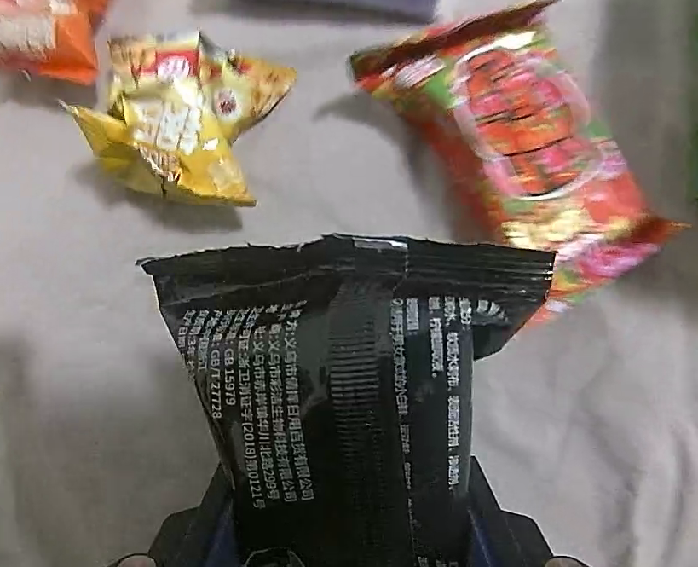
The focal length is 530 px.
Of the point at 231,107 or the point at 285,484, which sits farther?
the point at 231,107

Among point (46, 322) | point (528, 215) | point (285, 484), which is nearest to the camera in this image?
point (285, 484)

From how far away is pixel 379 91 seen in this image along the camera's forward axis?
192mm

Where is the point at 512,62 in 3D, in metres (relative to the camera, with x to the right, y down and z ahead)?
(0.060, -0.083, 0.178)

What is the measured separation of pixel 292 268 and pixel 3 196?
0.621 ft

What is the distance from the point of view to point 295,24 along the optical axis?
20.1cm

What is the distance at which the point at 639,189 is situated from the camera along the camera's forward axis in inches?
7.22

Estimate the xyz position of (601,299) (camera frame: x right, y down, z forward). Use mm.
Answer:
(95, 5, 182)

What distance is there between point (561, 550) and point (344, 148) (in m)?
0.178

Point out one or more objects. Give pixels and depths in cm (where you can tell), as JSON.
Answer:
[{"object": "yellow bag", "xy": [174, 120]}, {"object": "black snack packet", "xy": [343, 436], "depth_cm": 9.1}, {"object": "orange bag", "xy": [44, 9]}, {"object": "red-green bag", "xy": [522, 138]}]

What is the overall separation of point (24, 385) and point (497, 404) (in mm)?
200

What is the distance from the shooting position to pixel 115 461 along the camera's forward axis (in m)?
0.194

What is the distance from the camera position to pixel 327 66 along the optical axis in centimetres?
19.8

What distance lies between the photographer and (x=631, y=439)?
0.177 meters

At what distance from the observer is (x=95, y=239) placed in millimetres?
201

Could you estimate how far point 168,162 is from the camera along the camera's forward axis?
0.606 feet

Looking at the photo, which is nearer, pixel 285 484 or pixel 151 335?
pixel 285 484

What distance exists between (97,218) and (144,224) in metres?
0.024
